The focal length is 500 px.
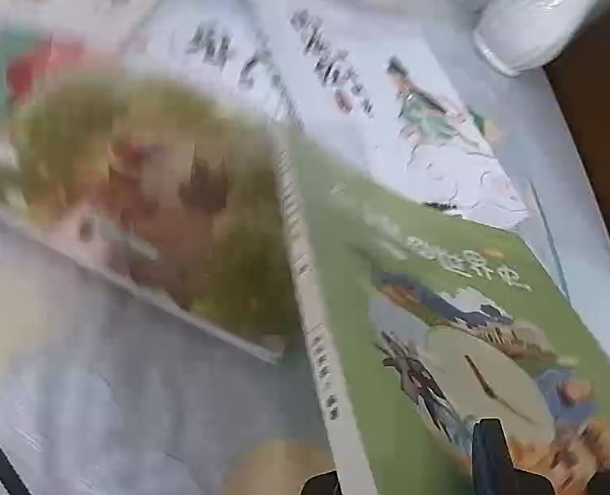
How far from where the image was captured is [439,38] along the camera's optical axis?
0.459 meters

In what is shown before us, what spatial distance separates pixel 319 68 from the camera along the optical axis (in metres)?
0.307

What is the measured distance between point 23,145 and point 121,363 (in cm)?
10.9

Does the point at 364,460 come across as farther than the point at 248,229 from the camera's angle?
No

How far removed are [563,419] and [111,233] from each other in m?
0.199

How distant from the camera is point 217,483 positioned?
7.19 inches

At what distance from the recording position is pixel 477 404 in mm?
153

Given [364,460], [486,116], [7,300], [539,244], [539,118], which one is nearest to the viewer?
[364,460]

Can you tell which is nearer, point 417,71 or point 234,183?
point 234,183

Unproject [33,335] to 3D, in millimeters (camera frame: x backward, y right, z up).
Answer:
(-177, -113, -31)

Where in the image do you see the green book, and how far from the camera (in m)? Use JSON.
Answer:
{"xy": [473, 348], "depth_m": 0.179}

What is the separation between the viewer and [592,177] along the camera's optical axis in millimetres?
501

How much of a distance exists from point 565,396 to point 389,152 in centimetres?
18.1

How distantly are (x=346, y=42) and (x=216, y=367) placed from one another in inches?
9.66

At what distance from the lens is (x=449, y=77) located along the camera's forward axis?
0.425 metres

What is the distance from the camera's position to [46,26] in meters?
0.234

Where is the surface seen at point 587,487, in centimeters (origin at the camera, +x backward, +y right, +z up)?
(-13.3, 9.3, -8.2)

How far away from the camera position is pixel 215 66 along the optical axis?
27.3 cm
